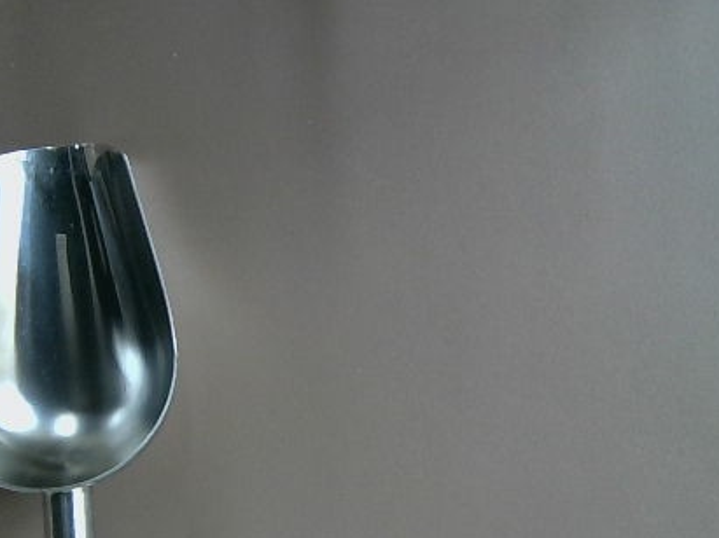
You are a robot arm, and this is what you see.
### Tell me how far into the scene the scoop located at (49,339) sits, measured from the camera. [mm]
approx. 326 millimeters

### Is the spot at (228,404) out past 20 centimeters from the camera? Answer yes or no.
yes

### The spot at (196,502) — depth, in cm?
approx. 35 centimeters

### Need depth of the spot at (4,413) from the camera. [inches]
approx. 12 inches

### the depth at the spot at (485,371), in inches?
approx. 14 inches

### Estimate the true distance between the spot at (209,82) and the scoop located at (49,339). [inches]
approx. 5 inches

